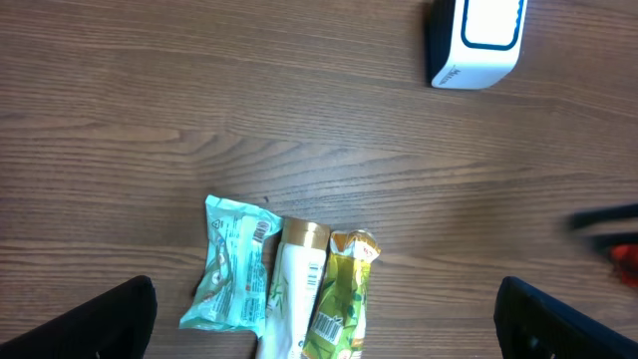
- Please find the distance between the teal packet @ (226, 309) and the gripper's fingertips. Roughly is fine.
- ~0.03 m
